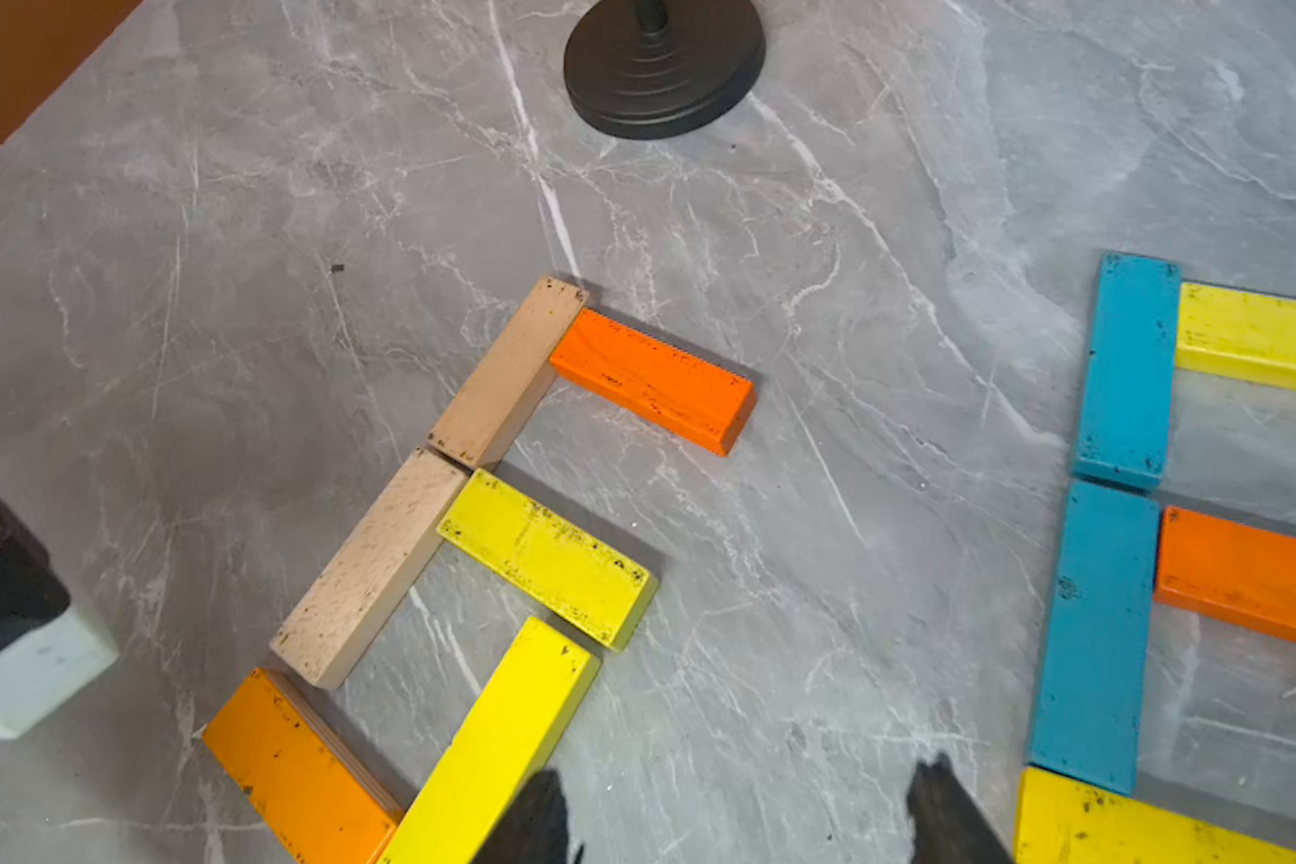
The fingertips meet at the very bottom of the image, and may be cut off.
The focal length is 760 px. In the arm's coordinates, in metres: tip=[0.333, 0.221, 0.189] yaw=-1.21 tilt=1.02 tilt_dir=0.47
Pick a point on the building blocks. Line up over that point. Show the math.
Building blocks: at (368, 566)
Going straight down, the gripper lands at: (842, 851)
Gap right in the picture ≈ -0.183 m
Gap up in the picture ≈ 0.092 m
Picture right, in the arm's axes = (cos(yaw), sin(yaw)) = (cos(-1.21), sin(-1.21)) = (0.353, -0.936)
Picture up, in the arm's axes = (-sin(yaw), cos(yaw)) = (0.936, 0.353)
Move = gap right × picture right + gap up × picture up = -0.183 × (0.353, -0.936) + 0.092 × (0.936, 0.353) = (0.022, 0.204) m
New position = tip + move = (0.333, 0.221) + (0.022, 0.204) = (0.355, 0.425) m
Length of the move = √(0.022² + 0.204²) = 0.205 m
Lined up already (within 0.02 m)? 0.205 ≥ 0.02, so no
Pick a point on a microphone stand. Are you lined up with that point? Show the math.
Microphone stand: at (666, 60)
Going straight down, the gripper lands at: (842, 851)
Gap right in the picture ≈ -0.070 m
Gap up in the picture ≈ 0.344 m
Picture right, in the arm's axes = (cos(yaw), sin(yaw)) = (cos(-1.21), sin(-1.21)) = (0.353, -0.936)
Picture up, in the arm's axes = (-sin(yaw), cos(yaw)) = (0.936, 0.353)
Move = gap right × picture right + gap up × picture up = -0.070 × (0.353, -0.936) + 0.344 × (0.936, 0.353) = (0.297, 0.187) m
New position = tip + move = (0.333, 0.221) + (0.297, 0.187) = (0.630, 0.408) m
Length of the move = √(0.297² + 0.187²) = 0.351 m
Lined up (within 0.02 m)? 0.351 ≥ 0.02, so no
